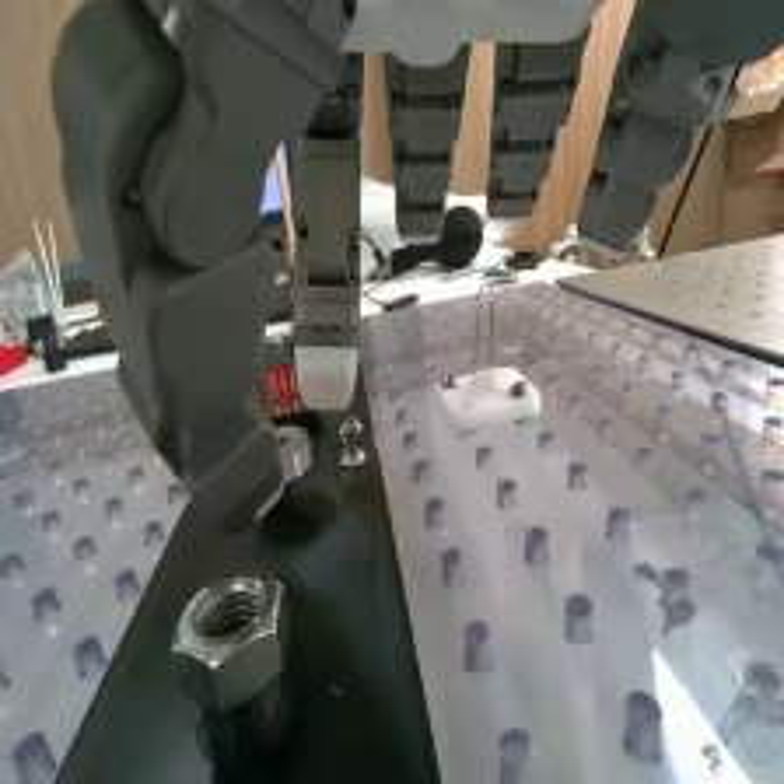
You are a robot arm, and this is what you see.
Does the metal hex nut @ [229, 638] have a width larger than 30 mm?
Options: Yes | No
No
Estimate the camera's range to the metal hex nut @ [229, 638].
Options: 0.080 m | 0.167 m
0.080 m
